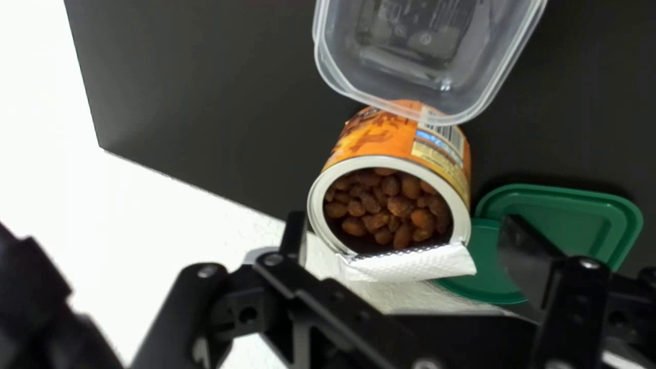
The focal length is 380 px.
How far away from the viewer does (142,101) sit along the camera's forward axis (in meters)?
0.287

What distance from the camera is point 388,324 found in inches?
3.21

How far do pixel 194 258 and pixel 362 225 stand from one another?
24.7 centimetres

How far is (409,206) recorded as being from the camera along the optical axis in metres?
0.202

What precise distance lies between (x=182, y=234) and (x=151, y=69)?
0.569 feet

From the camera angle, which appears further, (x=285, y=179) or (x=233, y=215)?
(x=233, y=215)

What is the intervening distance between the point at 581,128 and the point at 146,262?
43.0 cm

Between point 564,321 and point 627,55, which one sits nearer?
point 564,321

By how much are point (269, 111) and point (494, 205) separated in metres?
0.160

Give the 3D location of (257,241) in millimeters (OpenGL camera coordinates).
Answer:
(-67, -50, -344)

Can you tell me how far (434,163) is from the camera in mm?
176

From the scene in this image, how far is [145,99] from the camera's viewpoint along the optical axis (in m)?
0.285

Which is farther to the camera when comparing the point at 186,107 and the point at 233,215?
the point at 233,215

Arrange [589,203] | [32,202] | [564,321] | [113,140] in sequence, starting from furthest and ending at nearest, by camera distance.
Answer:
[32,202] > [113,140] > [589,203] > [564,321]

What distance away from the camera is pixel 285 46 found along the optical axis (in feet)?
0.735

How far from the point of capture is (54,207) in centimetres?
42.6

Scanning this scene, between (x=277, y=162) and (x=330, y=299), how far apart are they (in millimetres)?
201

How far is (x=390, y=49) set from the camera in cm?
20.3

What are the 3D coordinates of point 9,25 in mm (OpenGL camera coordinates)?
(-245, 123, -287)

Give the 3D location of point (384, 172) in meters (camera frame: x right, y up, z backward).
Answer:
(0.028, 0.007, -0.197)

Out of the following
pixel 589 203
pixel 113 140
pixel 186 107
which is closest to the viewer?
pixel 589 203

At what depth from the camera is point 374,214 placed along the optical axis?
210mm

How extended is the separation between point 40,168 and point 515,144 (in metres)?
0.444
